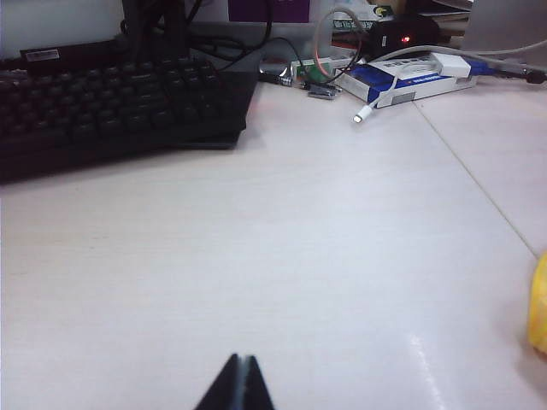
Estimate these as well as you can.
1. Estimate how far the black keyboard located at (67, 119) sits to the left or right of the gripper tips.
[a] 0.194 m left [b] 0.194 m right
a
2. Estimate the camera's range to the black keyboard located at (67, 119).
[a] 0.546 m [b] 0.366 m
b
